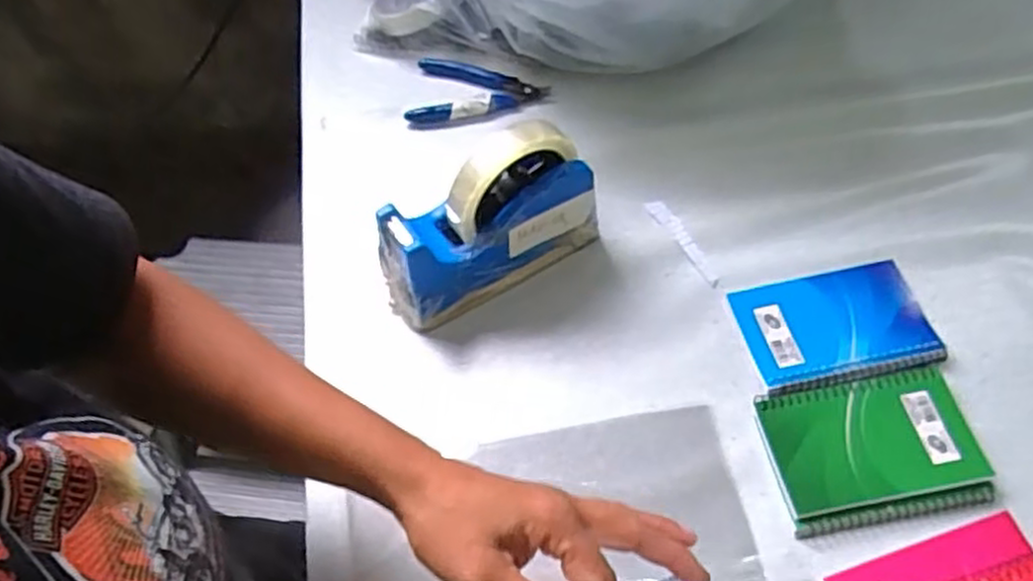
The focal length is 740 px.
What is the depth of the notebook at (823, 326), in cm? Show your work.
Edges: (745, 345), (921, 309)
Physical size parallel to the image plane ~ 12.9 cm
Size in pixels = sqrt((921 - 745)**2 + (345 - 309)**2) = 180 px
Depth = focal length * physical size / size in pixels = 740 * 12.9 / 180 = 53.0 cm
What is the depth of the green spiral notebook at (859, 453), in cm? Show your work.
Edges: (774, 470), (972, 430)
Physical size parallel to the image plane ~ 13.3 cm
Size in pixels = sqrt((972 - 774)**2 + (470 - 430)**2) = 202 px
Depth = focal length * physical size / size in pixels = 740 * 13.3 / 202 = 48.7 cm
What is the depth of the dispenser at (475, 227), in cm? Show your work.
Edges: (384, 279), (589, 165)
Physical size parallel to the image plane ~ 16.5 cm
Size in pixels = sqrt((589 - 384)**2 + (279 - 165)**2) = 235 px
Depth = focal length * physical size / size in pixels = 740 * 16.5 / 235 = 52.0 cm
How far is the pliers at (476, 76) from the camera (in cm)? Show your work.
Edges: (403, 115), (548, 88)
Physical size parallel to the image plane ~ 12.9 cm
Size in pixels = sqrt((548 - 403)**2 + (115 - 88)**2) = 147 px
Depth = focal length * physical size / size in pixels = 740 * 12.9 / 147 = 64.9 cm
